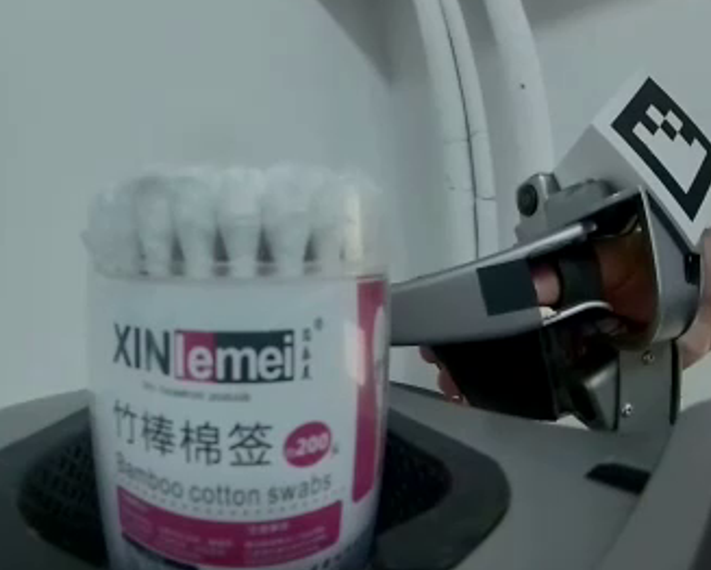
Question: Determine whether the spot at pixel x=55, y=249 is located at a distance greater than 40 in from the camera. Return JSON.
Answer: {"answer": false}

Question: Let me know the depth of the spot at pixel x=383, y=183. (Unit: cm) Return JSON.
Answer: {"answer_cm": 116.5}

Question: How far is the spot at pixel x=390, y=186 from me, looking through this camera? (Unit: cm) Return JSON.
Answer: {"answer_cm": 119.8}

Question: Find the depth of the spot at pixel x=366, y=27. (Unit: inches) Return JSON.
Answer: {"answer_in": 42.1}

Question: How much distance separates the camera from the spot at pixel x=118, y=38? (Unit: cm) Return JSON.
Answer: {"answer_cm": 44.7}

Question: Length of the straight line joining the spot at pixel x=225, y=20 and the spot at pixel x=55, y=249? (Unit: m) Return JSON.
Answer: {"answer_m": 0.713}

